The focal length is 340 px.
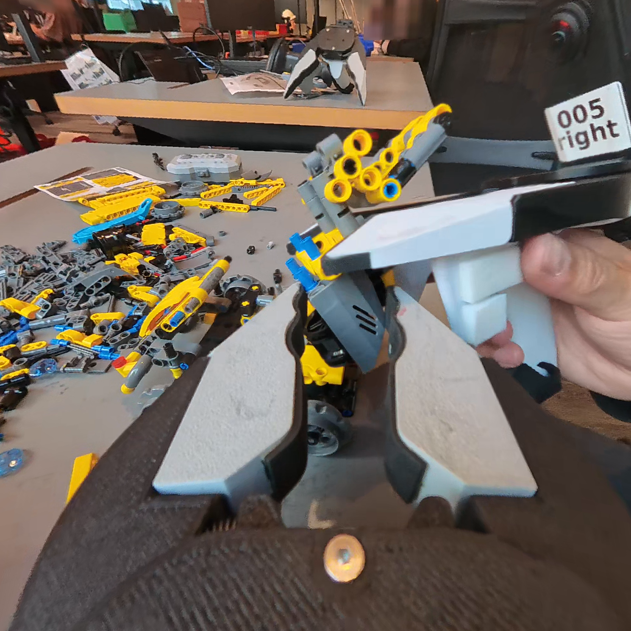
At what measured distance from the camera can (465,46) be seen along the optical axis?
869 millimetres

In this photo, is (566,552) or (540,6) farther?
(540,6)

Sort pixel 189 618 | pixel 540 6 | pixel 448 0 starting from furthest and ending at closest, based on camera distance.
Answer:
pixel 448 0 > pixel 540 6 > pixel 189 618

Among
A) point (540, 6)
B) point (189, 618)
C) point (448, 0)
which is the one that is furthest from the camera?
point (448, 0)

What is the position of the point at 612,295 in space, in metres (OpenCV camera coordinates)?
(0.122, -0.008, 0.128)

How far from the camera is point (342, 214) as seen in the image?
0.394 ft

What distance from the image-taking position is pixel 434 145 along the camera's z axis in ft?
0.393

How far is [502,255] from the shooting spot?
0.409 ft

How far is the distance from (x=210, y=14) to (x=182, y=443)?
53.12 inches

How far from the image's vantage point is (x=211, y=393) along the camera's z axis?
85 mm

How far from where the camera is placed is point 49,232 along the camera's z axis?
0.438m

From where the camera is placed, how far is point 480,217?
107 millimetres

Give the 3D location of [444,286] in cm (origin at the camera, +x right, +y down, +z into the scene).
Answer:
(5.0, -1.1, 12.7)

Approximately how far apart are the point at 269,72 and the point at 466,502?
941 millimetres

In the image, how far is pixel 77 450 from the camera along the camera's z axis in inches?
8.23

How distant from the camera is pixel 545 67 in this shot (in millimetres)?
160

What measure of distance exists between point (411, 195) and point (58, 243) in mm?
445

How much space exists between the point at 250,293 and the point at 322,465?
132mm

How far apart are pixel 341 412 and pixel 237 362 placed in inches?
4.40

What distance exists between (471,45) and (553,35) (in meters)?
0.970

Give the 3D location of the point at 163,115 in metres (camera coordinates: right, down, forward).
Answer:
(-0.289, -0.391, 0.706)
